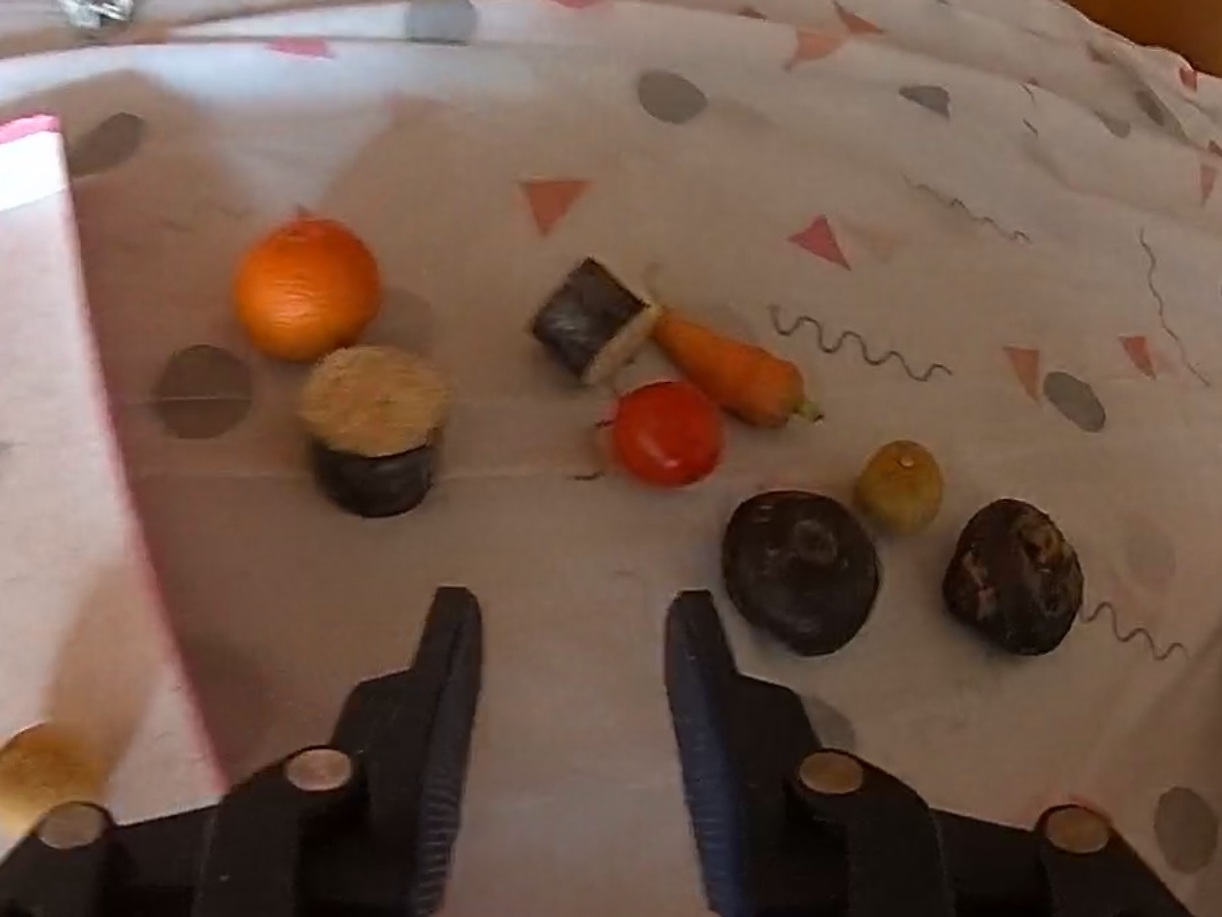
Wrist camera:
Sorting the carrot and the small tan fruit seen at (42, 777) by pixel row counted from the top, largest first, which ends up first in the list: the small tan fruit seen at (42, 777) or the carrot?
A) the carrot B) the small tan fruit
B
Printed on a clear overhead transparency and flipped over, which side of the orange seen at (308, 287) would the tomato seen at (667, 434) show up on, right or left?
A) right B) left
B
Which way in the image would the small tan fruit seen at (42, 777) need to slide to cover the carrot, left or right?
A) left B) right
B
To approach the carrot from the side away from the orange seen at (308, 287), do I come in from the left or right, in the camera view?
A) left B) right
B
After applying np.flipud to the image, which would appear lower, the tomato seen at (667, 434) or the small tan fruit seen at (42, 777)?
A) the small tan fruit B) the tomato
B
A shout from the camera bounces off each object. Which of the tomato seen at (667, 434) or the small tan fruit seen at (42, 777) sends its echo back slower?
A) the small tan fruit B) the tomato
B
